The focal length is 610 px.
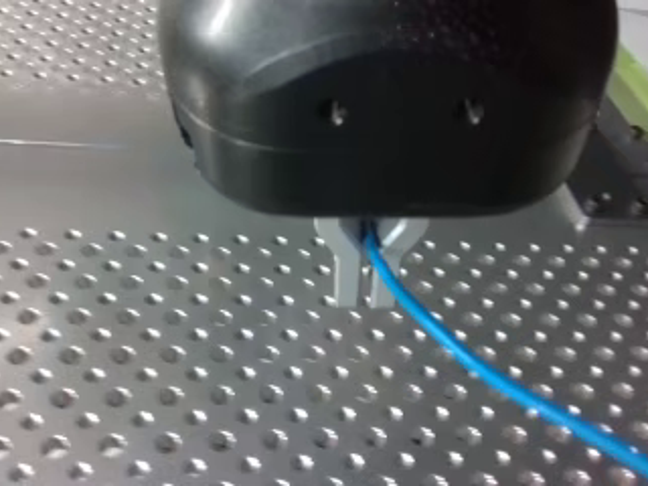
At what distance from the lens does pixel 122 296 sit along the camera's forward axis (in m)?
0.275

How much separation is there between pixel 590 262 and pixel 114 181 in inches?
10.31

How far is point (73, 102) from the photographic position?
373mm

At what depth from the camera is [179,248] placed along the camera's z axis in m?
0.302

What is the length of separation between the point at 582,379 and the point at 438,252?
93 mm

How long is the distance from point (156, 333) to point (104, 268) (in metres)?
0.046

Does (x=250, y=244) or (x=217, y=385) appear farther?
(x=250, y=244)

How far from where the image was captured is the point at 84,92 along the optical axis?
1.255ft

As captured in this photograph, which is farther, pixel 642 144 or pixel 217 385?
pixel 642 144

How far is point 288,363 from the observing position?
26.3 centimetres

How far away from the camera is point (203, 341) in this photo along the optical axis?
0.265 metres

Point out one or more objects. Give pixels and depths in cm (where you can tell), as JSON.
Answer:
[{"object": "perforated table", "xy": [88, 343], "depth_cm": 25.6}, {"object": "blue cable", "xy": [493, 381]}]

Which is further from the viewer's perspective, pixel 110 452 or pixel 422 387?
pixel 422 387

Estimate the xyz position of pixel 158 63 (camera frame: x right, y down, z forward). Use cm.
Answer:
(-11.1, -12.0, 41.7)

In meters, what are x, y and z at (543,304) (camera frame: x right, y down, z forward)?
(0.110, 0.031, 0.309)

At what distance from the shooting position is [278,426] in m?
0.241

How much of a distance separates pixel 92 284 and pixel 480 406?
18.1 centimetres

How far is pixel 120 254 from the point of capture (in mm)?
293
